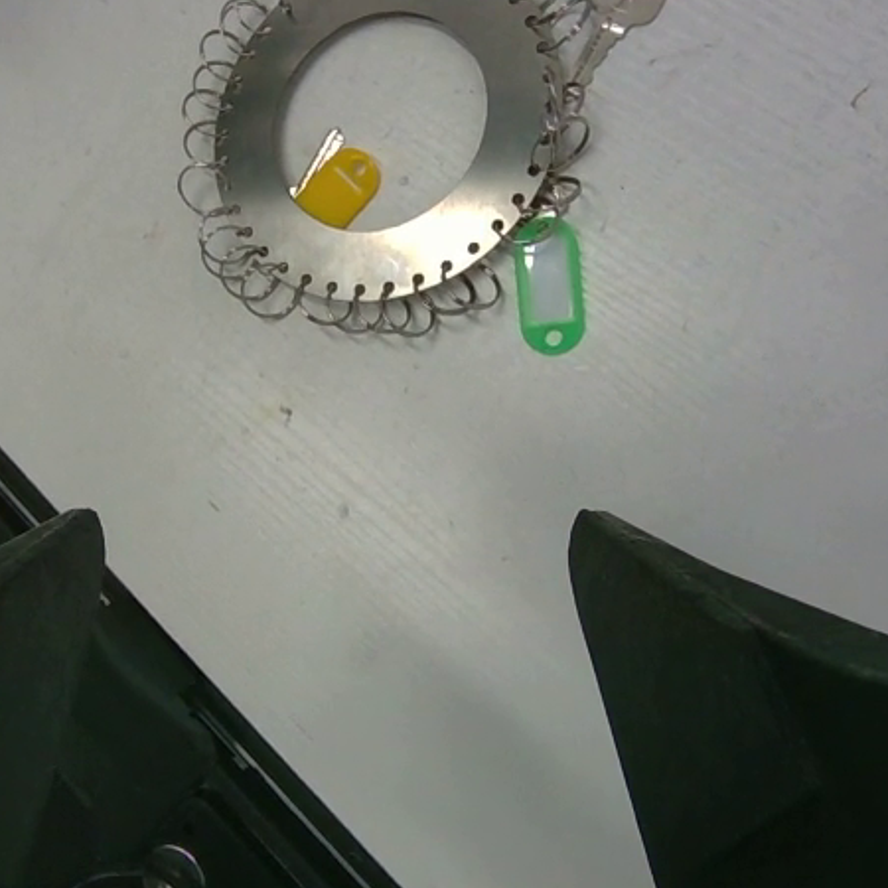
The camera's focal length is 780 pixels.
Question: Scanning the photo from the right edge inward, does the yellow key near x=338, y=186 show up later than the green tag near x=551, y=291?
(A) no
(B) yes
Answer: B

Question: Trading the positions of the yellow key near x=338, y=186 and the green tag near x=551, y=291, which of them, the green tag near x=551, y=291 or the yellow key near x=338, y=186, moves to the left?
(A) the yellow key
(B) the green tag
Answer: B

